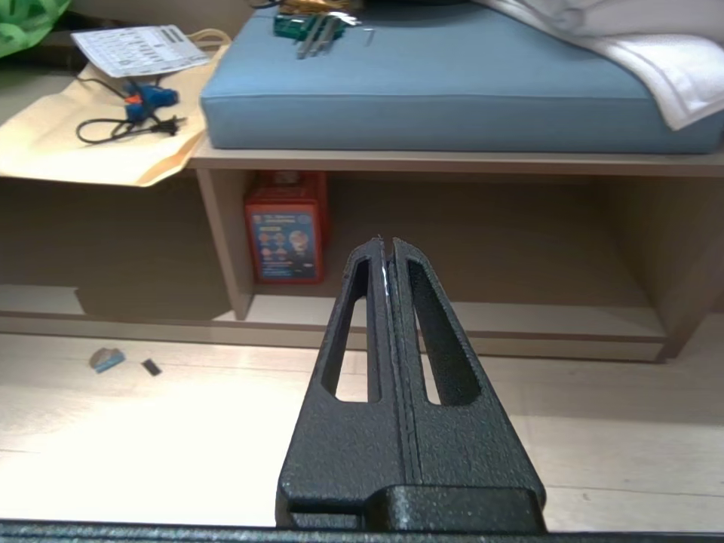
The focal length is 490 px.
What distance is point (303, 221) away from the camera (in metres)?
0.89

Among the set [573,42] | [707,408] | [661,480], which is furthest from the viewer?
[707,408]

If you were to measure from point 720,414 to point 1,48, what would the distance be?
1.41 m

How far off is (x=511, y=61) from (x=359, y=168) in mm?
259

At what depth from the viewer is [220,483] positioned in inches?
30.10

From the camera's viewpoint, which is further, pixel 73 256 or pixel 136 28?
pixel 73 256

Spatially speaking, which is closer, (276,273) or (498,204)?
(276,273)

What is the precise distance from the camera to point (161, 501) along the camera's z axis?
2.443 feet

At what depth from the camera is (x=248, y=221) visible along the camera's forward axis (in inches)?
35.22

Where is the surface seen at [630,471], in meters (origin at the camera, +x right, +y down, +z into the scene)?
(0.429, 0.320, 0.789)

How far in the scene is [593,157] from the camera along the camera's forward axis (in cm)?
68.2

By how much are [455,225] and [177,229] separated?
634mm

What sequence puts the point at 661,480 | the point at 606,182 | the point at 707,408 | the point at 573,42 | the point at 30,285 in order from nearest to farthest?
the point at 573,42 < the point at 661,480 < the point at 707,408 < the point at 30,285 < the point at 606,182

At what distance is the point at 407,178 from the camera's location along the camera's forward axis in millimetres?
1240

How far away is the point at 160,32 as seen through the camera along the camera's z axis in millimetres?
963

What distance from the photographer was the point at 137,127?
0.74 metres

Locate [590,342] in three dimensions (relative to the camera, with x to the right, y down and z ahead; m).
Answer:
(0.417, 0.130, 0.907)

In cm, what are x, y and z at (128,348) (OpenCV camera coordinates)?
(-46.2, 15.3, 95.2)

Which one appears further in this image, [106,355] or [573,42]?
[106,355]

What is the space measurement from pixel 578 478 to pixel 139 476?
0.70m

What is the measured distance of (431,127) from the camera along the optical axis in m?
0.68

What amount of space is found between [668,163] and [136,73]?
0.86m

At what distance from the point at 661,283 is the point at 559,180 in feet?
1.31
